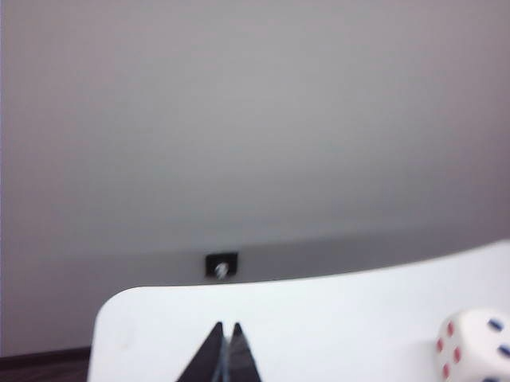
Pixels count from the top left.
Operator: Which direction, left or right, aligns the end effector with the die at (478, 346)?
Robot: right
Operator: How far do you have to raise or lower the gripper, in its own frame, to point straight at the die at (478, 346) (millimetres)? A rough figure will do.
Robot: down 238 mm
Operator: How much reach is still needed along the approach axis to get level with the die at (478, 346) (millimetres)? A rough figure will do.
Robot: 184 mm
